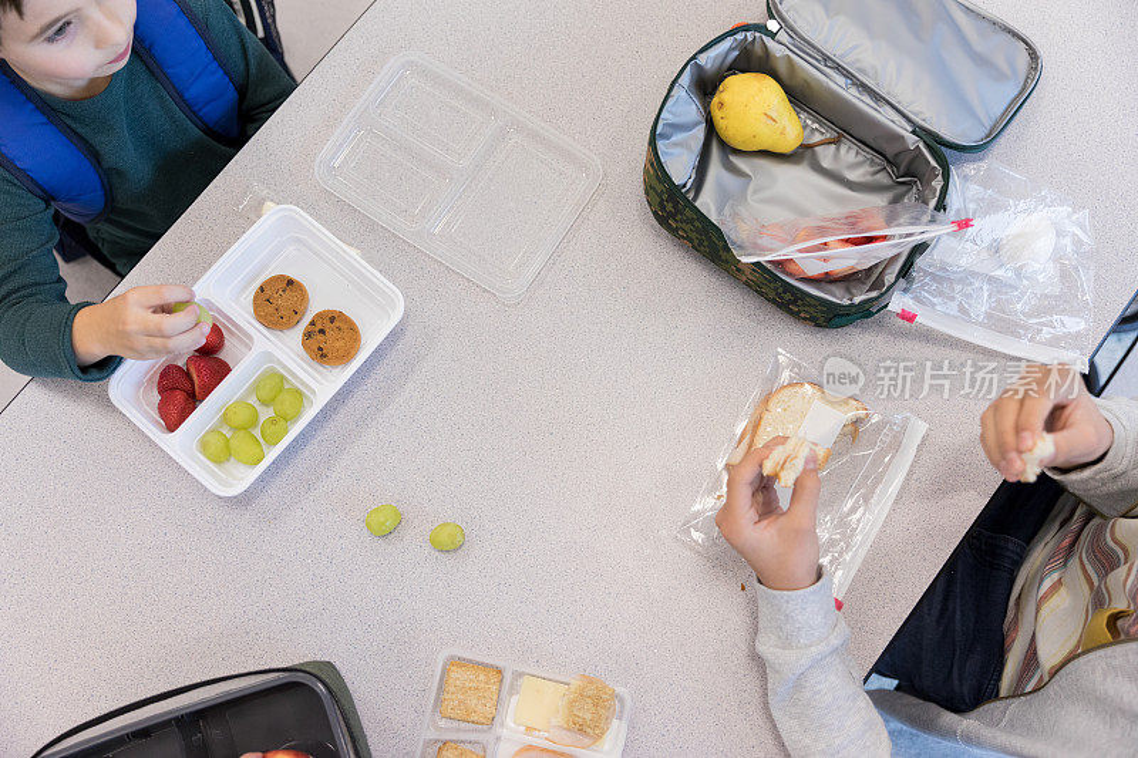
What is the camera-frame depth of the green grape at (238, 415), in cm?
84.8
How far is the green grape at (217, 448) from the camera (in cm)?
83.6
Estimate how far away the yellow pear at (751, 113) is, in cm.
88.0
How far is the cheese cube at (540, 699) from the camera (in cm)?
81.2
